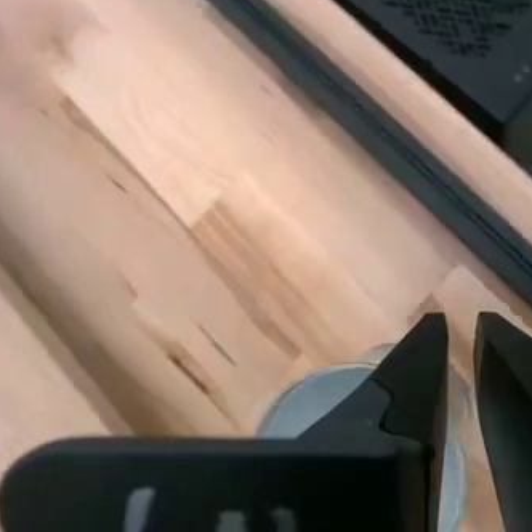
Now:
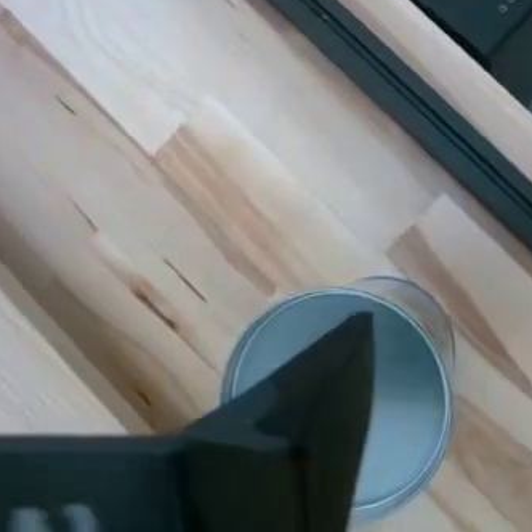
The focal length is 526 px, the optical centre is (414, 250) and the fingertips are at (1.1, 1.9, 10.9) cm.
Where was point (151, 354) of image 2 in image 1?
[182, 418]
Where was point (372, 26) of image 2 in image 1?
[395, 113]
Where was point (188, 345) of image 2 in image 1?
[218, 408]
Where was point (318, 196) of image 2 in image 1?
[344, 268]
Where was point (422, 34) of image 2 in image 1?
[441, 118]
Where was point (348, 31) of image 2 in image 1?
[373, 117]
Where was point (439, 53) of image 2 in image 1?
[456, 136]
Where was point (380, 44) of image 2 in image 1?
[403, 129]
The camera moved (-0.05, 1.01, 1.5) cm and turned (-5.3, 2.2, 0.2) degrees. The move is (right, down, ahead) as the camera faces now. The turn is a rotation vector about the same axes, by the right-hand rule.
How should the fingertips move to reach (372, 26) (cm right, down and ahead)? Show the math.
Same point in image 1: (395, 113)
Lens distortion: small
With the camera's turn undone = (395, 113) rotated by (5.3, -2.2, -0.2) degrees = (373, 59)
Parallax in y = 59 - 26 = 33 px
Pixels from centre = 59 - 250 = -191 px
Depth = (focal length * move down - pixels from centre * move ahead) / parallax = (526 * 1.01 - (-191) * 1.5) / 33 = (531.26 - (-286.5)) / 33 = 817.76 / 33 = 24.8 cm
Right of the camera = (x - centre x) * depth / focal length = (372 - 414) * 24.8 / 526 = -2.0 cm
Down from the camera = (y - centre y) * depth / focal length = (26 - 250) * 24.8 / 526 = -10.6 cm
Offset = (right, down, depth) - fingertips = (-2.0, -10.6, 24.8) - (1.1, 1.9, 10.9) = (-3.1, -12.5, 13.9) cm
If I closed now, would that point be between the fingertips? no
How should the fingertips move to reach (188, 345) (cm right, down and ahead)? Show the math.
Same point in image 1: (218, 408)
Lens distortion: small
With the camera's turn undone = (218, 408) rotated by (5.3, -2.2, -0.2) degrees = (200, 359)
Parallax in y = 359 - 345 = 14 px
Pixels from centre = 359 - 250 = 109 px
Depth = (focal length * move down - pixels from centre * move ahead) / parallax = (526 * 1.01 - 109 * 1.5) / 14 = (531.26 - 163.5) / 14 = 367.76 / 14 = 26.3 cm
Right of the camera: about -11.4 cm
Down from the camera: about 4.8 cm
Offset = (right, down, depth) - fingertips = (-11.4, 4.8, 26.3) - (1.1, 1.9, 10.9) = (-12.5, 2.9, 15.4) cm
If I closed now, would that point be between the fingertips? no
